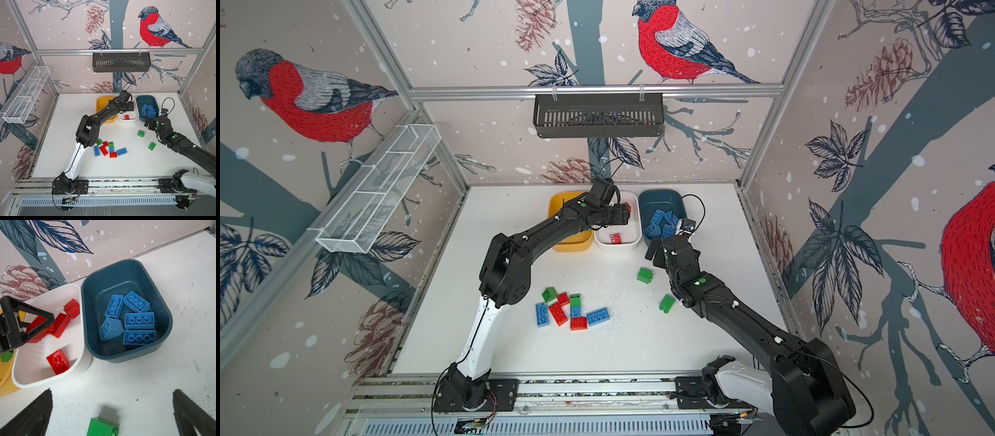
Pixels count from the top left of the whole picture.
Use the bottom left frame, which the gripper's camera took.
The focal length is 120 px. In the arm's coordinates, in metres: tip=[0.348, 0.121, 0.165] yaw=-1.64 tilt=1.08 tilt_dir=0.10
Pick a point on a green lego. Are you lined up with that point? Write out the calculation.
Green lego: at (102, 426)
Where the gripper would land if lowered straight down: (137, 405)
Gap right in the picture: about -0.054 m
Gap up in the picture: about -0.027 m
Picture right, in the arm's axes = (cos(yaw), sin(yaw)) = (cos(-1.64), sin(-1.64)) = (-0.069, -0.998)
Picture up, in the arm's axes = (-sin(yaw), cos(yaw)) = (0.998, -0.069)
Move = gap right * picture right + gap up * picture up = -0.054 * (-0.069, -0.998) + (-0.027) * (0.998, -0.069) = (-0.023, 0.056) m
Goal = tip + move = (0.348, 0.121) + (-0.023, 0.056) = (0.325, 0.177) m
Distance to move = sqrt((-0.023)^2 + 0.056^2) = 0.061 m
Lined up (within 0.02 m)? 0.061 >= 0.02, so no
